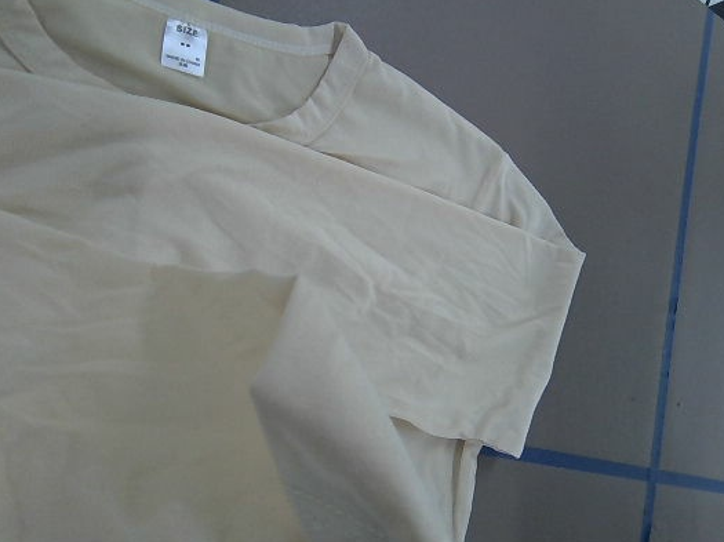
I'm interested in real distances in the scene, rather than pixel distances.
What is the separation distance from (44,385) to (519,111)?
0.326 m

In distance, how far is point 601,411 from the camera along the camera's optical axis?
45.1 centimetres

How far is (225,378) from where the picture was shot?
310mm

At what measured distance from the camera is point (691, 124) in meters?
0.528

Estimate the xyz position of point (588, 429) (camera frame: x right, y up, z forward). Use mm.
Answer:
(159, -111, 443)

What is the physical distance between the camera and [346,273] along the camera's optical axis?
353 millimetres

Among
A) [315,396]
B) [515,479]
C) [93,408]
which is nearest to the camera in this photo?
[315,396]

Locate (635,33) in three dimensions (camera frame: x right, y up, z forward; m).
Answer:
(0.215, 0.187, 0.498)

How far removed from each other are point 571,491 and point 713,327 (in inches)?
8.07

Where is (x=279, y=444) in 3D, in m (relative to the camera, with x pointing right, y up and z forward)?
(-0.023, -0.049, 0.181)

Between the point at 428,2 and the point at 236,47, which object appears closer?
the point at 236,47

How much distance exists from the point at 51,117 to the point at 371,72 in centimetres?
17.2

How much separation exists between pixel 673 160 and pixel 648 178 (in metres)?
0.038

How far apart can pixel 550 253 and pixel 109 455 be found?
0.969 ft

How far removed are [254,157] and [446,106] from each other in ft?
0.437

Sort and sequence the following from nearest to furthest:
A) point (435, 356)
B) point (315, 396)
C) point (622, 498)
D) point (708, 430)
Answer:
point (315, 396), point (435, 356), point (622, 498), point (708, 430)

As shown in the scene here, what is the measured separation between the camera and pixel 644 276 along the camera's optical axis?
48.5 centimetres

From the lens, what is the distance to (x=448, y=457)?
0.379 meters

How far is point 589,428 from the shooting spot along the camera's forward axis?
0.444m

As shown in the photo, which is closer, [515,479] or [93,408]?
[93,408]

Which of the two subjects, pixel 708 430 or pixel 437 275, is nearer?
pixel 437 275

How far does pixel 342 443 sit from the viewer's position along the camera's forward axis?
17.1 cm

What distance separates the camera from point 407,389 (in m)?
0.363
